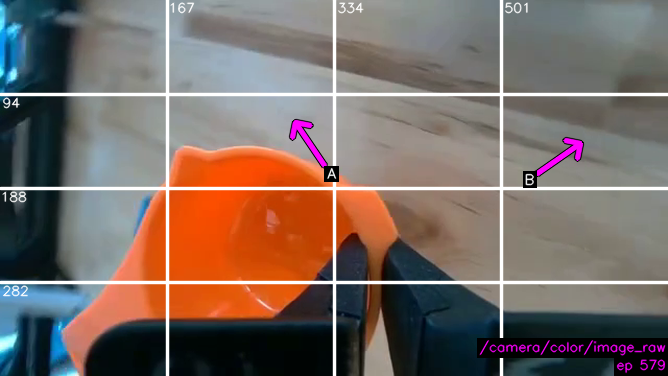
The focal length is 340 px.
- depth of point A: 209 mm
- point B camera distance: 130 mm
